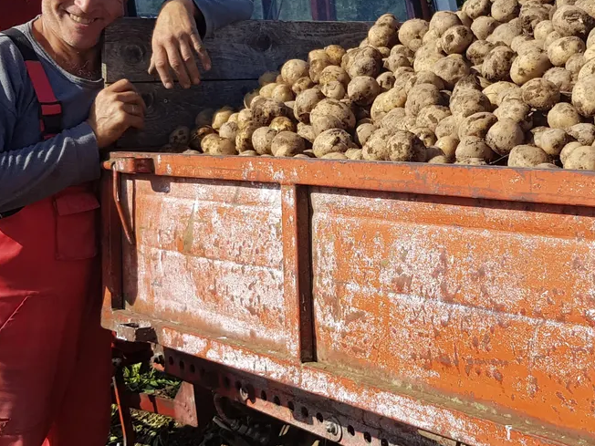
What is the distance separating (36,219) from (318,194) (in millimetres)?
1070

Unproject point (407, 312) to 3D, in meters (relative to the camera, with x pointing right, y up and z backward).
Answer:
(0.25, -0.20, -2.14)

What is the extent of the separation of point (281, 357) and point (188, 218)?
538 mm

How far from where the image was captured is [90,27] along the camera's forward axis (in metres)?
3.22

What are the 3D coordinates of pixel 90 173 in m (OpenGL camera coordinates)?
(-0.63, 0.15, -3.02)

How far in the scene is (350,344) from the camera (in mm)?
2298

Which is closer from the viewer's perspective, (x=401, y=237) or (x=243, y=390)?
(x=401, y=237)

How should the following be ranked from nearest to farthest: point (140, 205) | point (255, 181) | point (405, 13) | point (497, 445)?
point (497, 445) < point (255, 181) < point (140, 205) < point (405, 13)

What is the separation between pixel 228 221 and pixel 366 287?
54 cm

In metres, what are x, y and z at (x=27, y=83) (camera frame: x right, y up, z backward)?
(-0.84, 0.44, -3.09)

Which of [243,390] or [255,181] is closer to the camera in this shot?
[255,181]

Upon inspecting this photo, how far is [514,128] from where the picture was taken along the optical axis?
2697 millimetres

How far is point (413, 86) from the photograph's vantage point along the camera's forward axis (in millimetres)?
3168

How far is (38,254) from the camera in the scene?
304 cm

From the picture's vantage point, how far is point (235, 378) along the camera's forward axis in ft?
9.91

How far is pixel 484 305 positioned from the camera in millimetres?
1951

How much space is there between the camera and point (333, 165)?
88.5 inches

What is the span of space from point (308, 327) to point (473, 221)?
619mm

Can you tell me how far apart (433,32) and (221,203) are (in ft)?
4.28

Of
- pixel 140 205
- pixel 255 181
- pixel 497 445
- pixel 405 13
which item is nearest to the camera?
pixel 497 445

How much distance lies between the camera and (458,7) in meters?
4.42

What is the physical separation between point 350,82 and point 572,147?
1.05m

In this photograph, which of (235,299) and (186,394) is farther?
(186,394)
